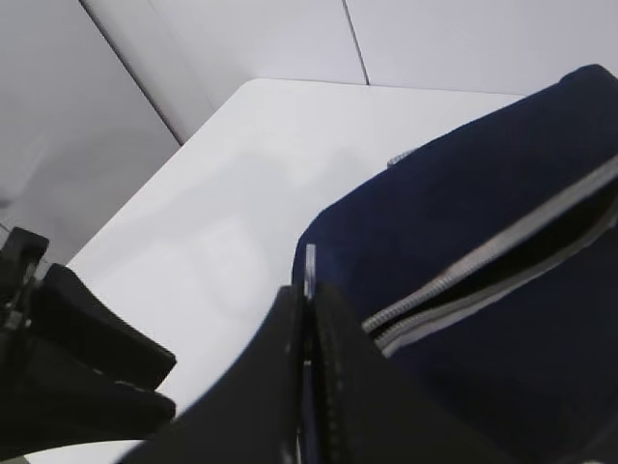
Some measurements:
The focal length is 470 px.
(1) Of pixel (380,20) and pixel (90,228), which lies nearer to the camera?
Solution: Pixel (380,20).
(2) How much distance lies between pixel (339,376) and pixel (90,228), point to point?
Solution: 103.9 centimeters.
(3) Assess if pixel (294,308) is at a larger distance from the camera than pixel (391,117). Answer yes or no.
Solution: No.
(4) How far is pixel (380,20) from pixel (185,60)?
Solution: 48.1 centimeters.
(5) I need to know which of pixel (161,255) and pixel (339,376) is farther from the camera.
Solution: Pixel (161,255).
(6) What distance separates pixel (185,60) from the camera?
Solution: 96.3 centimeters.
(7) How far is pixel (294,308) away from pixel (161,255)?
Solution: 53.8 centimeters.
